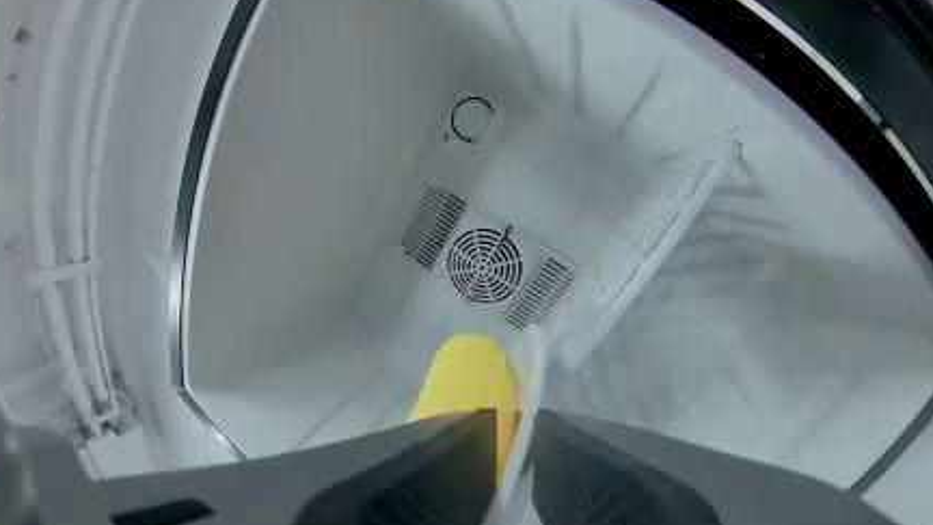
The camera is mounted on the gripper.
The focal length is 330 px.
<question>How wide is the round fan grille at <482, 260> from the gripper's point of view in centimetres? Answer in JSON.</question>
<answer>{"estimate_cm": 7.9}</answer>
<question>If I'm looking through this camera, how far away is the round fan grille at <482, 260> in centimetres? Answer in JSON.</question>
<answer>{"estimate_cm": 33.6}</answer>
